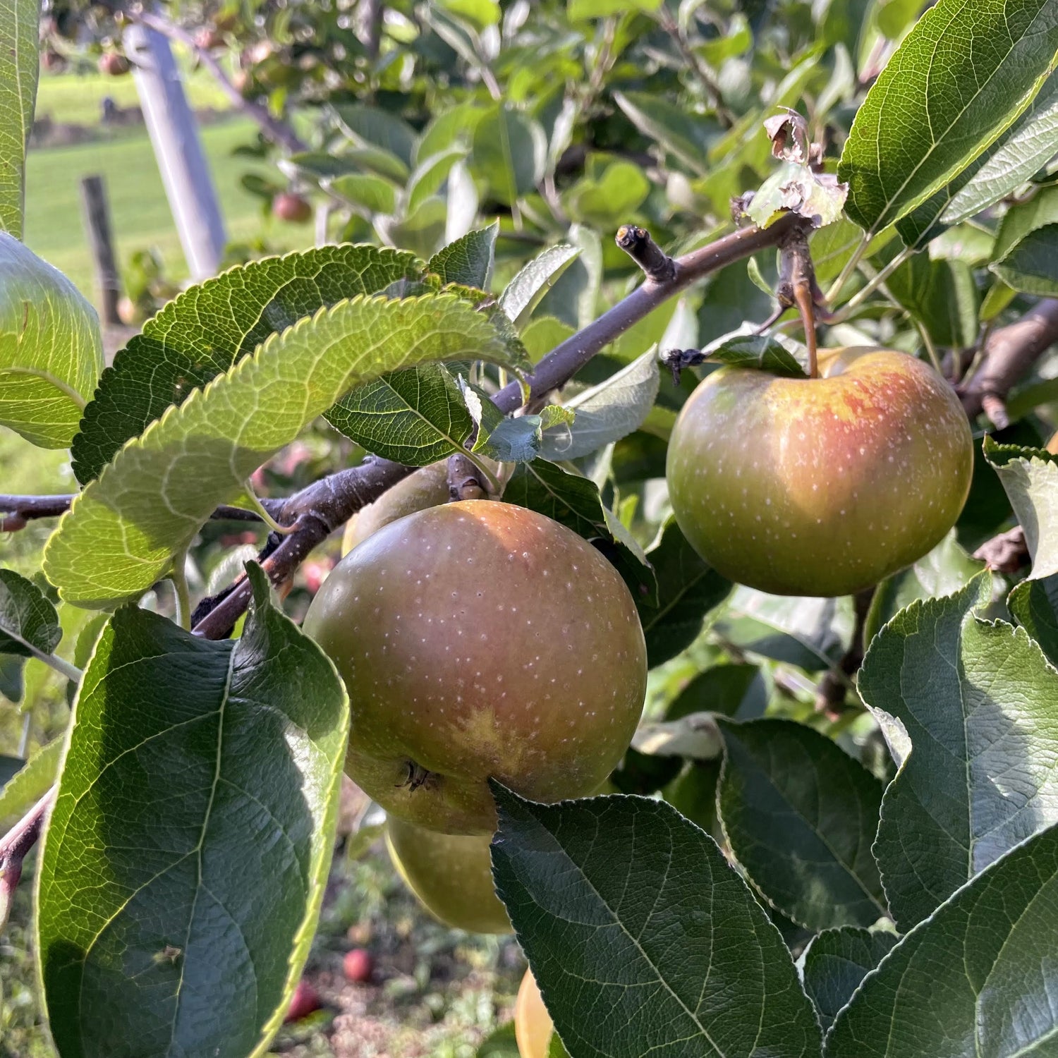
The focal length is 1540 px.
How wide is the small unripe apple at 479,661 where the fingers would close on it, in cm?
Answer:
7.2 cm
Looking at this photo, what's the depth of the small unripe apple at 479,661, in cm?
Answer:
31.9 cm
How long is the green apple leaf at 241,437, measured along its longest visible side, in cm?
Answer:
9.2 cm
